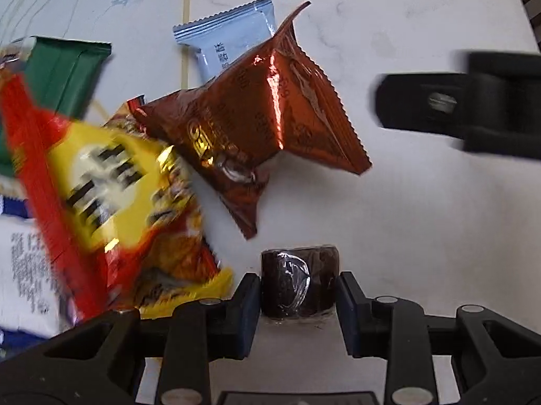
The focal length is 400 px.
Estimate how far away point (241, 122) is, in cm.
15.6
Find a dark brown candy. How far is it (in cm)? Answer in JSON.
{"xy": [297, 278], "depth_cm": 14.3}
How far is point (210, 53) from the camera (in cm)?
20.0
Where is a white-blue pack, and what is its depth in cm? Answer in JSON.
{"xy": [221, 36], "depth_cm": 20.3}
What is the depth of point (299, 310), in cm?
14.1
